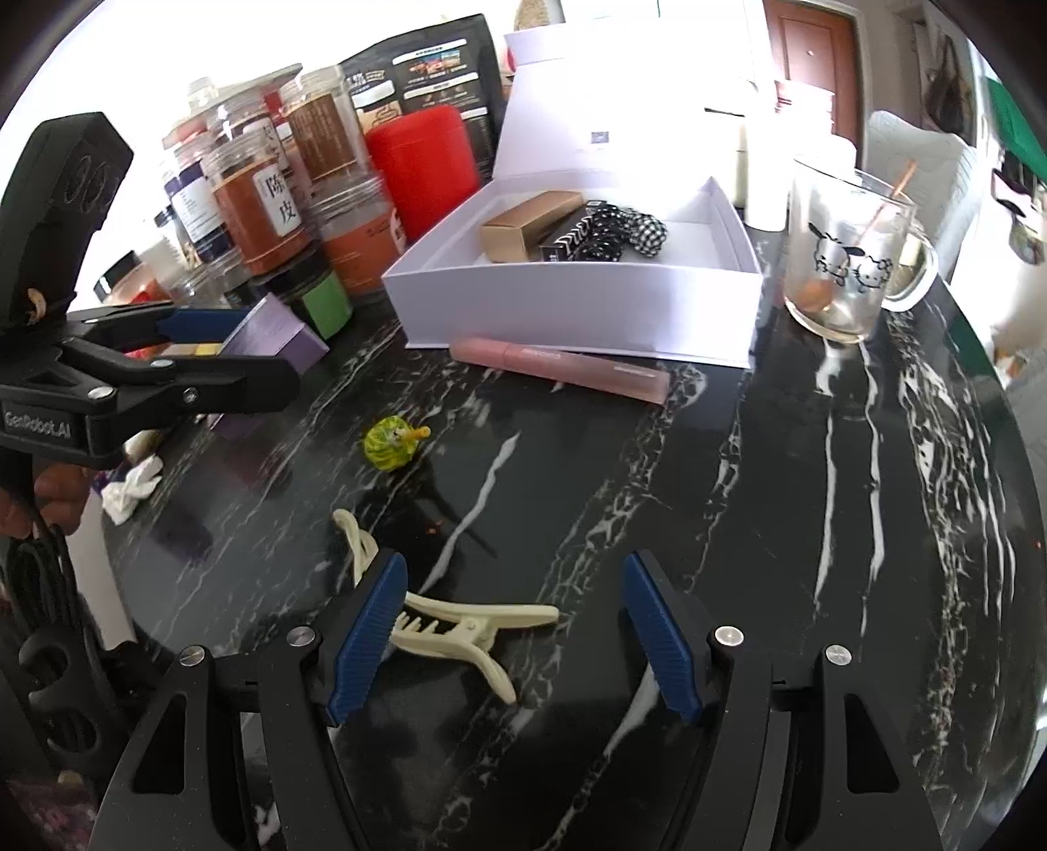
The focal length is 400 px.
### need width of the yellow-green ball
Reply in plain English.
Something like 2.6 cm.

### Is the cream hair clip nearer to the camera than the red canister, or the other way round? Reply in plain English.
The cream hair clip is closest.

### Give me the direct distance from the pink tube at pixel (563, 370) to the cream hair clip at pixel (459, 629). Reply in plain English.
About 14.0 cm.

